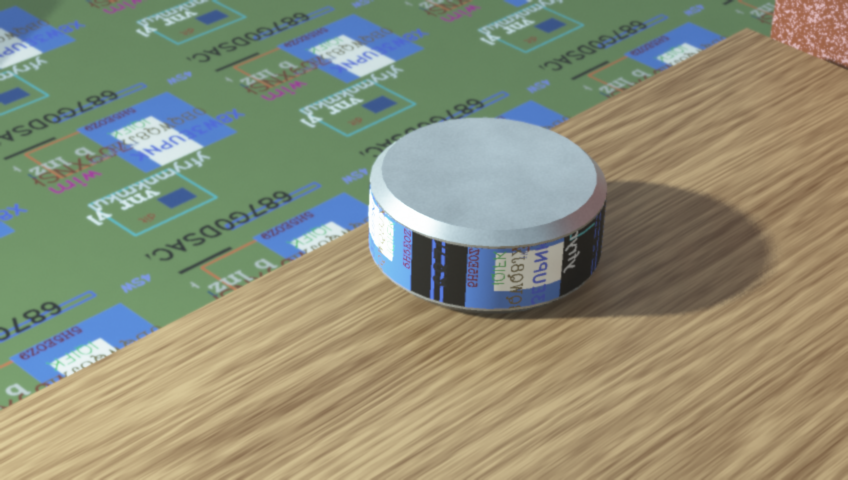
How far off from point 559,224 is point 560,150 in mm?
48

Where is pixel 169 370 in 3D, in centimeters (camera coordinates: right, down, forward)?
(-8.5, 4.3, 62.4)

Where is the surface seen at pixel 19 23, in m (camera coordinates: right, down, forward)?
(-0.515, -0.275, 2.381)

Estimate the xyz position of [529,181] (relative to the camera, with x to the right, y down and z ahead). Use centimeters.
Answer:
(3.7, -2.1, 66.4)

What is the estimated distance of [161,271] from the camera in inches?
75.95

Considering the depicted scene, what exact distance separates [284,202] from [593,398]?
4.747ft

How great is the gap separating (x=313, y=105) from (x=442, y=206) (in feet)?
5.225

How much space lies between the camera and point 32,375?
5.833ft

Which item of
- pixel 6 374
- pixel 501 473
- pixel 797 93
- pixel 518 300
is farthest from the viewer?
pixel 6 374

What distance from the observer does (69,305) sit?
6.150 ft

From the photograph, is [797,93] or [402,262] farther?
[797,93]

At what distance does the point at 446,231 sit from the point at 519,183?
39mm

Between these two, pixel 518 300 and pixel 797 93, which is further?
pixel 797 93

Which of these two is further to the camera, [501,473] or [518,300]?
[518,300]

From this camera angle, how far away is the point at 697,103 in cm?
78.7

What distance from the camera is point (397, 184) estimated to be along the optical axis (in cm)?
66.0

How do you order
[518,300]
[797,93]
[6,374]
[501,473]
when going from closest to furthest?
1. [501,473]
2. [518,300]
3. [797,93]
4. [6,374]

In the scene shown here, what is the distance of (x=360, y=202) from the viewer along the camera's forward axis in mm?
2052

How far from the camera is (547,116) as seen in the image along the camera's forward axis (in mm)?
2223

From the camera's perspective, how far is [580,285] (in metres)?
0.664

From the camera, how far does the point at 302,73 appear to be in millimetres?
2294

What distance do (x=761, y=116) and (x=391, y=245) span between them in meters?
0.203

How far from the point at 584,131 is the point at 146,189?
4.422 feet
